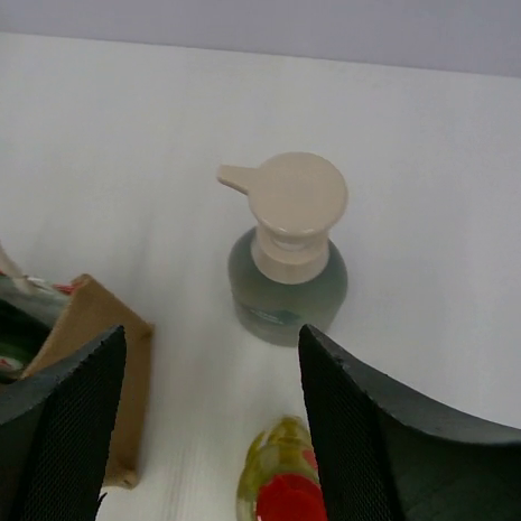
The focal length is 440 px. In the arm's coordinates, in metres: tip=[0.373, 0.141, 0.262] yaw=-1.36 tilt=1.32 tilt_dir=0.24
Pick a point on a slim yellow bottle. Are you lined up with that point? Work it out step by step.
Slim yellow bottle: at (280, 501)
Spot straight below the gripper: (239, 420)
Gap right in the picture ≈ 0.023 m
Gap up in the picture ≈ -0.053 m
Picture right, in the arm's axes = (cos(yaw), sin(yaw)) = (cos(-1.36), sin(-1.36)) = (0.209, -0.978)
Picture up, in the arm's axes = (-sin(yaw), cos(yaw)) = (0.978, 0.209)
Move = gap right * picture right + gap up * picture up = 0.023 * (0.209, -0.978) + (-0.053) * (0.978, 0.209) = (-0.047, -0.034) m
New position = tip + move = (0.373, 0.141) + (-0.047, -0.034) = (0.326, 0.107) m
Length of the move = sqrt((-0.047)^2 + (-0.034)^2) = 0.058 m
Lined up (within 0.02 m)? 0.058 >= 0.02, so no
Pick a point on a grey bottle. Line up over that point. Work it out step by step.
Grey bottle: at (287, 271)
Spot straight below the gripper: (239, 420)
Gap right in the picture ≈ 0.035 m
Gap up in the picture ≈ 0.064 m
Picture right, in the arm's axes = (cos(yaw), sin(yaw)) = (cos(-1.36), sin(-1.36)) = (0.209, -0.978)
Picture up, in the arm's axes = (-sin(yaw), cos(yaw)) = (0.978, 0.209)
Move = gap right * picture right + gap up * picture up = 0.035 * (0.209, -0.978) + 0.064 * (0.978, 0.209) = (0.070, -0.021) m
New position = tip + move = (0.373, 0.141) + (0.070, -0.021) = (0.443, 0.120) m
Length of the move = sqrt(0.070^2 + (-0.021)^2) = 0.073 m
Lined up to begin with (within 0.02 m)? 0.073 >= 0.02, so no
